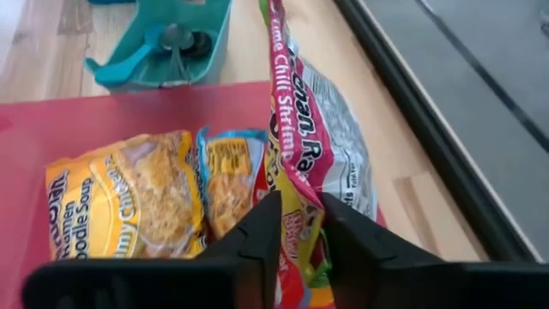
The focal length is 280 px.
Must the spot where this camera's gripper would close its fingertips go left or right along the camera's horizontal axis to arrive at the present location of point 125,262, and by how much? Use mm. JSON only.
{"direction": "left", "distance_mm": 30}

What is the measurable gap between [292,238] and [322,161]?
0.030 metres

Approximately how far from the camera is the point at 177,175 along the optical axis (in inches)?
7.55

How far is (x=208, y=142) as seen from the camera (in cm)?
21.1

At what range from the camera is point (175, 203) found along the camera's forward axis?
178 millimetres

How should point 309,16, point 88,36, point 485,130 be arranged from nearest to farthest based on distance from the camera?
point 88,36 < point 309,16 < point 485,130

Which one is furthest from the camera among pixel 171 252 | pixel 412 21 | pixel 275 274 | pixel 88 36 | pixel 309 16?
pixel 412 21

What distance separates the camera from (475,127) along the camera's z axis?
4.994ft

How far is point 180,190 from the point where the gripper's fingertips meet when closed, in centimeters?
10.4

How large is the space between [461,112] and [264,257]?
187.0 centimetres

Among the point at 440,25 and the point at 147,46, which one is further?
the point at 440,25

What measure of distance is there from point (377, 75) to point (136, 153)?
27.5cm

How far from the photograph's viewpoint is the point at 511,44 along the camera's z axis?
1.951 m

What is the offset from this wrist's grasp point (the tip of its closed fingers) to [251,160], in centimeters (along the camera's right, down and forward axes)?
(-2.7, -1.5, 8.9)

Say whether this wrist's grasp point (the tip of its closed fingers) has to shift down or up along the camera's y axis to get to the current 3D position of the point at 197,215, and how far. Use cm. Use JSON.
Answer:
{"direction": "down", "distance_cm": 2.0}

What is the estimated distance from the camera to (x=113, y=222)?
0.578ft

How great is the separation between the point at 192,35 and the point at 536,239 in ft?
5.248

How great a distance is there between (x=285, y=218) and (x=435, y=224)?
0.655ft

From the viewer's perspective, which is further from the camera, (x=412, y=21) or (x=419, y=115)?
(x=412, y=21)

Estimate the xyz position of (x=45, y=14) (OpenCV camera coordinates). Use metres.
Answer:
(-0.282, -0.174, 0.341)

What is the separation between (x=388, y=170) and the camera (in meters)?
0.266

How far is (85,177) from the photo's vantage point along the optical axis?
19.8 centimetres

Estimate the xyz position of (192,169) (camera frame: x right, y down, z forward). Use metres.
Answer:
(-0.060, 0.010, 0.205)

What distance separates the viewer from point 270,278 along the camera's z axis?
0.237 feet

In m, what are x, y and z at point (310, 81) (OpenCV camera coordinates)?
(0.015, -0.032, 0.121)

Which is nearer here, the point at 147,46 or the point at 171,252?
the point at 171,252

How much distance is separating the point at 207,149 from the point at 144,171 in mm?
46
